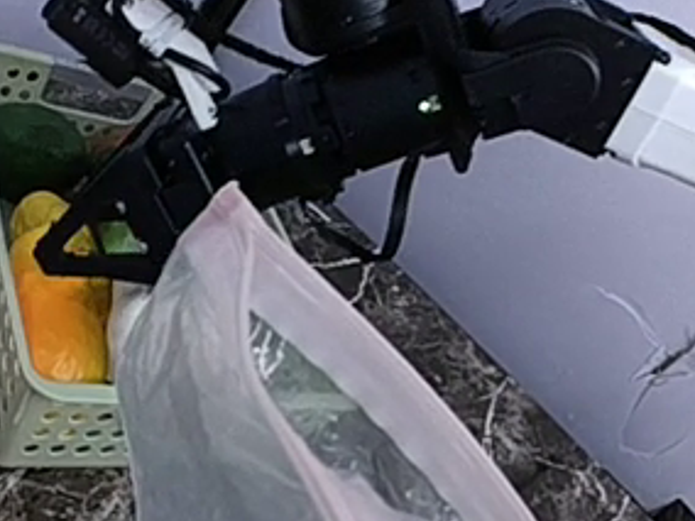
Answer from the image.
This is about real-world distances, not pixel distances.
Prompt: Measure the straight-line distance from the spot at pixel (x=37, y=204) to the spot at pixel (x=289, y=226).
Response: 280 mm

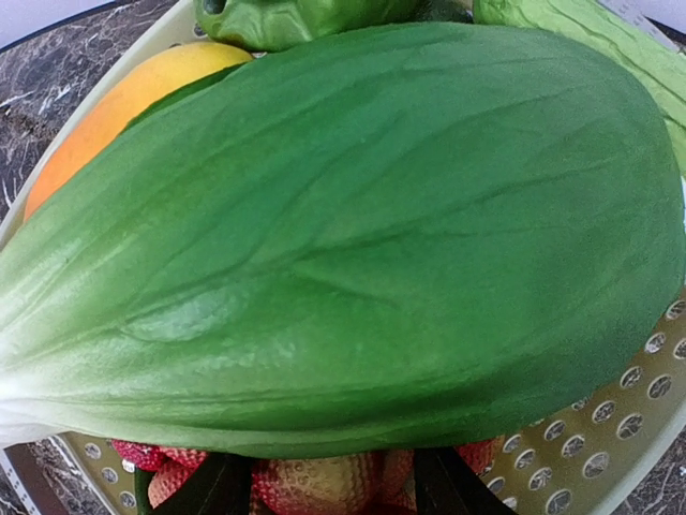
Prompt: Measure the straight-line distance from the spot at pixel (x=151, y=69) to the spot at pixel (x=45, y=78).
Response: 280 mm

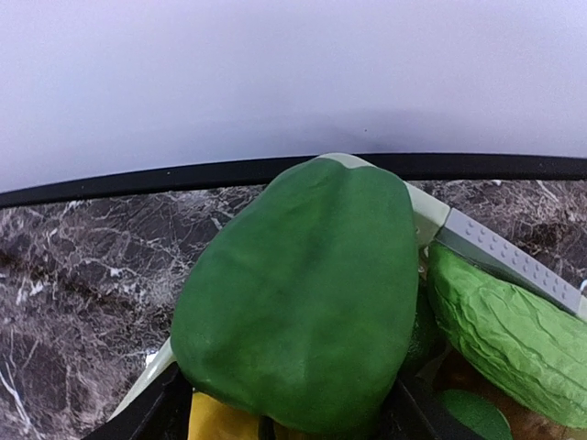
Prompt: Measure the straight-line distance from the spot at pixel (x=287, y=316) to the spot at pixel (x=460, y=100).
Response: 198 mm

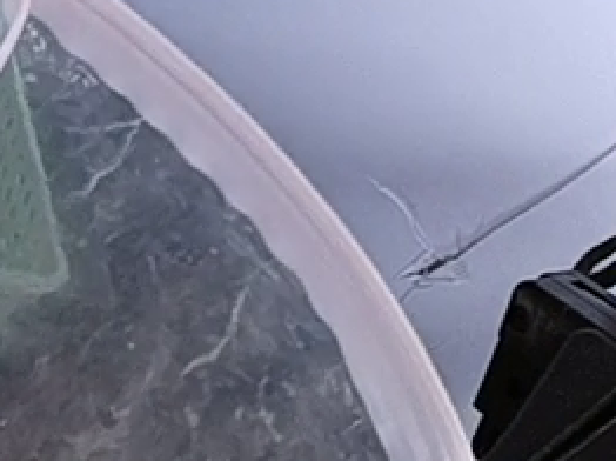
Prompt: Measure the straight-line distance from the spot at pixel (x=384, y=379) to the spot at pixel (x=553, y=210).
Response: 620 mm

